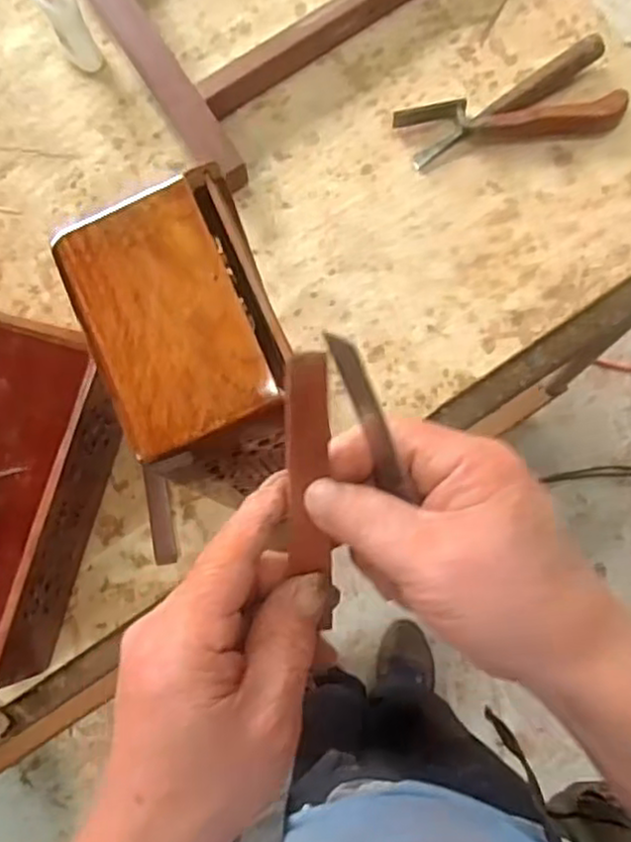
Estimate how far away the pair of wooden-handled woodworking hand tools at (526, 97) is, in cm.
59.3
